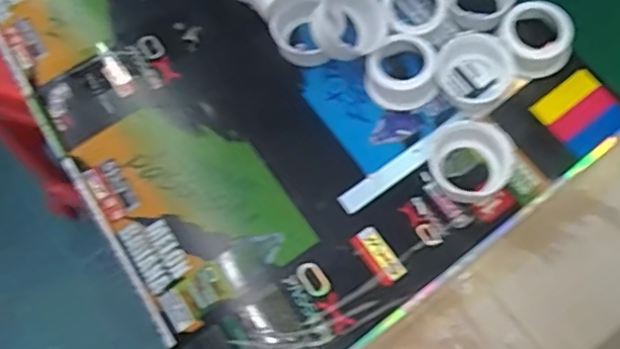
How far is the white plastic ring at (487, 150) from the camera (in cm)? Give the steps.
Edges: (427, 161), (516, 161)
Real size ~ 6.2 cm
Apparent size = 516 - 427 = 89 px
Focal length ~ 610 px
Distance from the camera = focal length * real size / apparent size = 610 * 6.2 / 89 = 42.5 cm
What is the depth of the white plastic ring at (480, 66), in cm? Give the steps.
Edges: (436, 71), (515, 71)
Real size ~ 5.8 cm
Apparent size = 515 - 436 = 79 px
Distance from the camera = focal length * real size / apparent size = 610 * 5.8 / 79 = 44.8 cm
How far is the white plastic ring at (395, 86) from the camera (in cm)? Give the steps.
Edges: (401, 34), (401, 111)
Real size ~ 5.8 cm
Apparent size = 111 - 34 = 77 px
Distance from the camera = focal length * real size / apparent size = 610 * 5.8 / 77 = 45.9 cm
